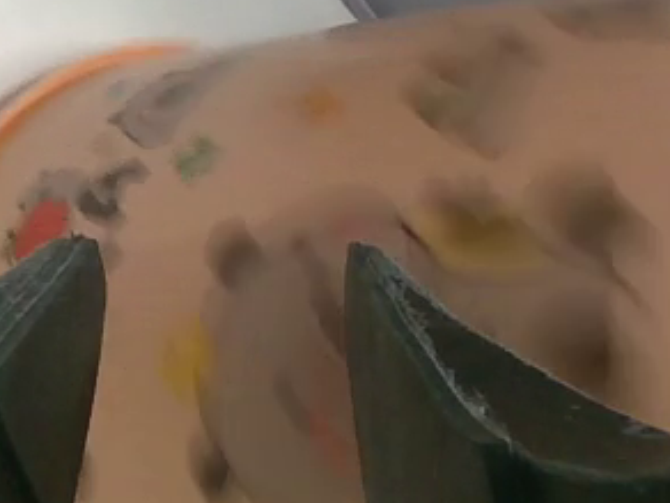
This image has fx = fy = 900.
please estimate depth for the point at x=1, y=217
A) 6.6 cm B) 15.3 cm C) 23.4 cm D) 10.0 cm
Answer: C
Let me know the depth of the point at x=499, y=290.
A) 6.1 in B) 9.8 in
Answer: A
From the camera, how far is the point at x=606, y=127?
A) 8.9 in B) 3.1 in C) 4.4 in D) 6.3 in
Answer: D
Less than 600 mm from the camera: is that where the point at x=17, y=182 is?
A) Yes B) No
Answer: A
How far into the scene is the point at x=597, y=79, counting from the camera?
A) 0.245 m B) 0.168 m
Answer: B
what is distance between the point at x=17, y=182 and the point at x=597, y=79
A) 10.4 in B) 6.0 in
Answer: B
